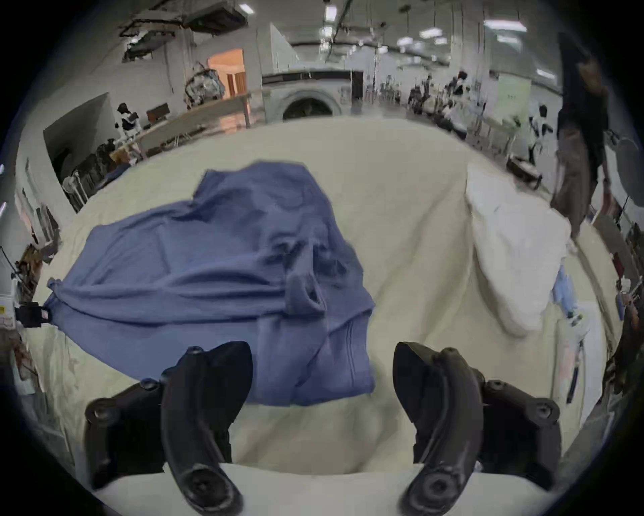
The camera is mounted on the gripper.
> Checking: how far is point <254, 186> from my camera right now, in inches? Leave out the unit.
9.2
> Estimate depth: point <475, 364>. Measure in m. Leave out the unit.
0.113
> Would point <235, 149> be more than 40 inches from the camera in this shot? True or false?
false
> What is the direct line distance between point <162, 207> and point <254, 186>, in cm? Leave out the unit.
21.2
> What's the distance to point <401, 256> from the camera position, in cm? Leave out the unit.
19.0
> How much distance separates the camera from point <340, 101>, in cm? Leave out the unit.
98.8
